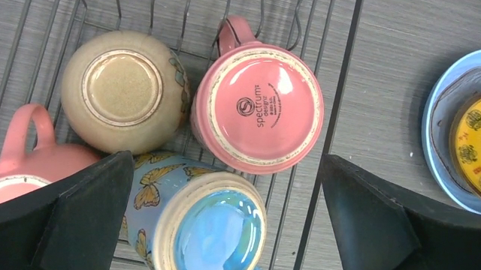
> Is there more horizontal room between the pink cup and the right edge of the photo than between it and the left edge?
yes
> With x increasing to the right across the image, is the x-coordinate of the pink mug seen at 262,117 less than that of the pink cup?
no
> Treated as a south-up map, would the pink cup lie to the south of the blue butterfly mug seen at 213,238?
yes
> If the beige-white bowl seen at 123,91 swapped spots with whatever lies at the centre of the frame, would the beige-white bowl seen at 123,91 head right or left?
right
